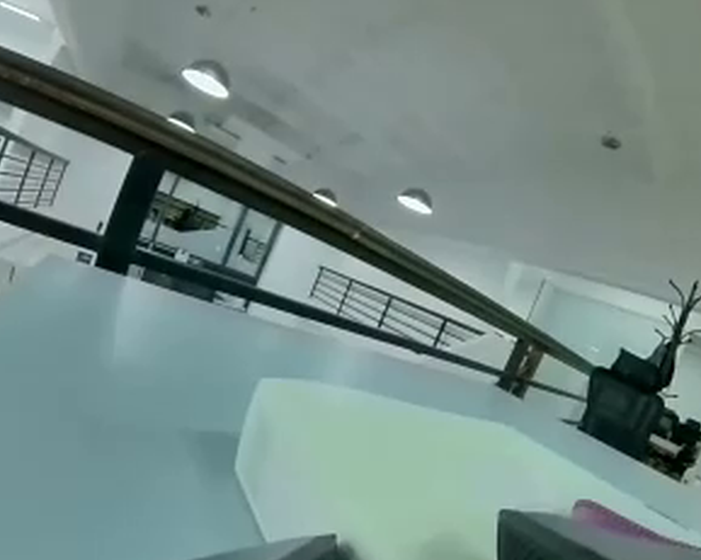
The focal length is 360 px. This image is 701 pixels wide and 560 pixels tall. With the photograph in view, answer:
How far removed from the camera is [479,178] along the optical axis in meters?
4.936

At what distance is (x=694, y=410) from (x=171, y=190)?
8.611 m

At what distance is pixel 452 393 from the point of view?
2.353 feet

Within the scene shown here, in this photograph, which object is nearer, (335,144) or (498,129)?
(498,129)

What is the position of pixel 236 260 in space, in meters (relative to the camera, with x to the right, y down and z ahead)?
(-2.054, -0.372, 6.749)

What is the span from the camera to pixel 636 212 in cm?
344.2

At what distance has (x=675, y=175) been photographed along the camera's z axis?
9.817ft

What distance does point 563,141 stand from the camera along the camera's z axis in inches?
140.35

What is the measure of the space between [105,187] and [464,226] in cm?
554.5

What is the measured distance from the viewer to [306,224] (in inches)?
32.66

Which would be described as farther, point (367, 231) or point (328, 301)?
point (328, 301)

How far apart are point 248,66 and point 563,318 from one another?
219.34 inches

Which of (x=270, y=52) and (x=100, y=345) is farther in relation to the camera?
(x=270, y=52)

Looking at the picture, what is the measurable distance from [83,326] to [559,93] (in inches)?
154.46

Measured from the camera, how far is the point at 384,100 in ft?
14.333

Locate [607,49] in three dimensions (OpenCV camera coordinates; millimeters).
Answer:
(1913, -1950, 2315)

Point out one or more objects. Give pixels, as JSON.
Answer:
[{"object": "board", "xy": [403, 466]}]

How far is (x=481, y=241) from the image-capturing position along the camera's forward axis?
4806 mm
